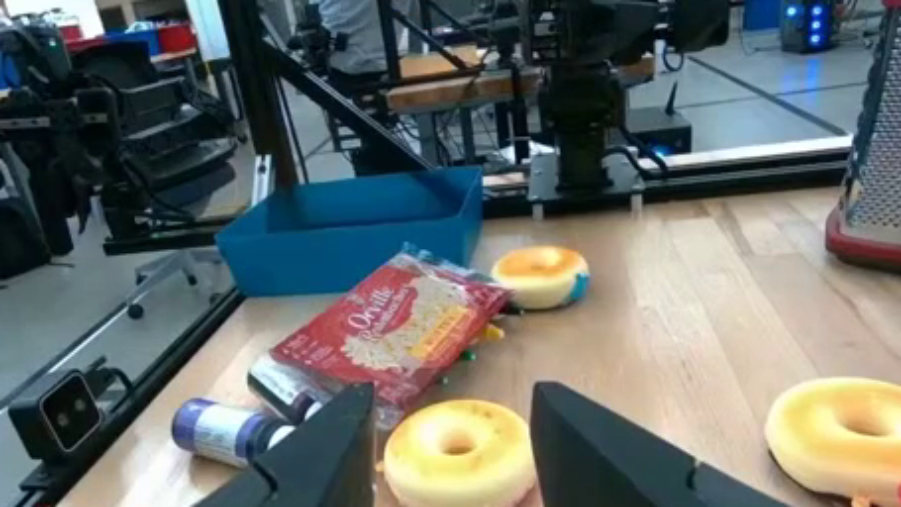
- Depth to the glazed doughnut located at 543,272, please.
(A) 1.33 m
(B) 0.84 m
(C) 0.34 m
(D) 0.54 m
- (D)
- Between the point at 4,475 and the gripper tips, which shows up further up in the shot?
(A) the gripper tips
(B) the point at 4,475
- (A)
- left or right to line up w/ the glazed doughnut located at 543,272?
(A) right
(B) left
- (A)
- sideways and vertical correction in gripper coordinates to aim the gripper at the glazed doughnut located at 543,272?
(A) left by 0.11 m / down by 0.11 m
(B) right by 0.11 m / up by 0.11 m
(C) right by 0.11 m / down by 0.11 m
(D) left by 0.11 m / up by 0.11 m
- (C)
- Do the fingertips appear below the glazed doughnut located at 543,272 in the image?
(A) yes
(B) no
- (A)
